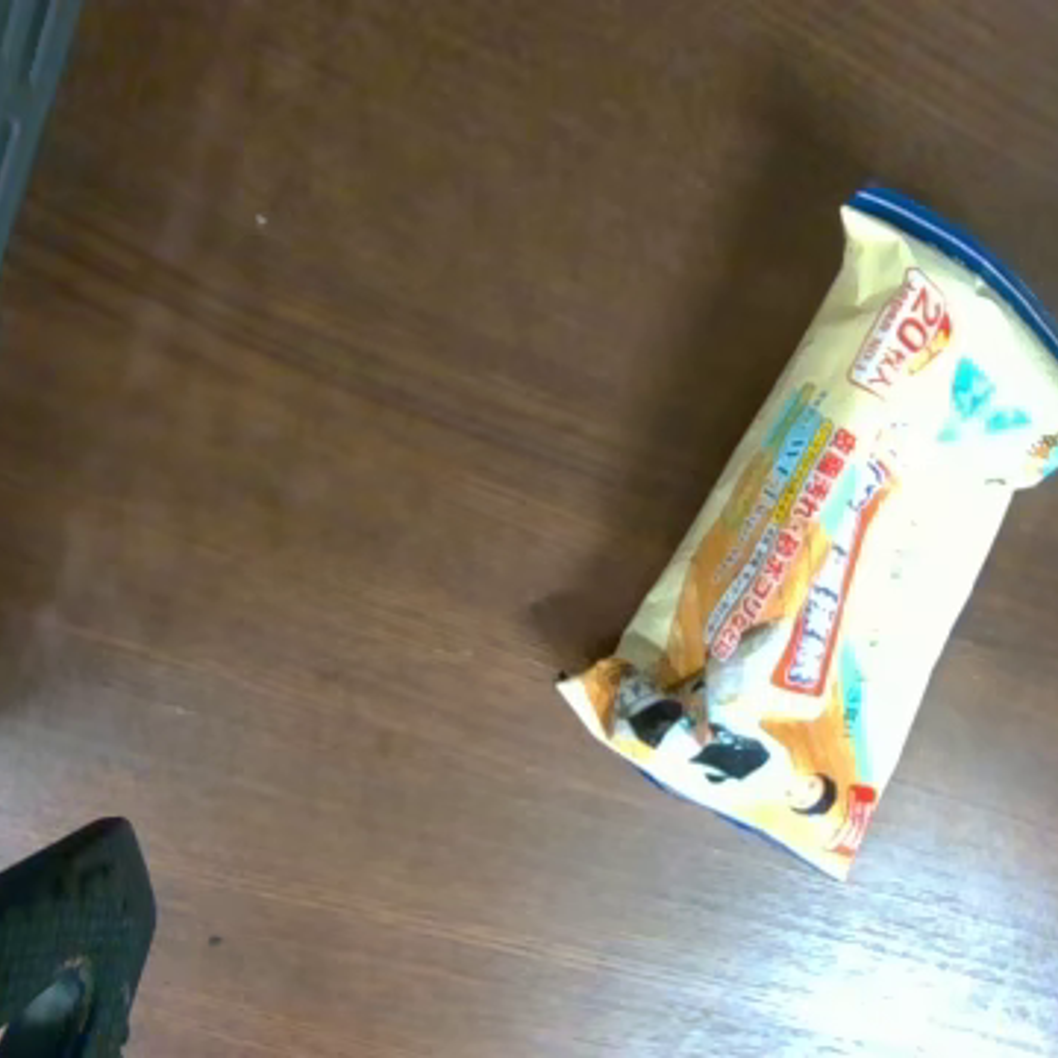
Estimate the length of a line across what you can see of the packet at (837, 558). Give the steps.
True size ≈ 19.8 cm
Edges: (685, 796), (1017, 279)
Size in the image = √((1017 - 685)² + (796 - 279)²) = 614 px
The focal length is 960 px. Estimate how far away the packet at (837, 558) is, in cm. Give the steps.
Depth = focal length · true size / size in the image = 960 · 19.8 / 614 = 31.0 cm
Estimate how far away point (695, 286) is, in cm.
33.0
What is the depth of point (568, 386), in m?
0.33
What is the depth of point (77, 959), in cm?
8.3
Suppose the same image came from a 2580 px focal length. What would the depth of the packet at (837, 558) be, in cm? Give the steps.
Depth = focal length · true size / size in the image = 2580 · 19.8 / 614 = 83.2 cm
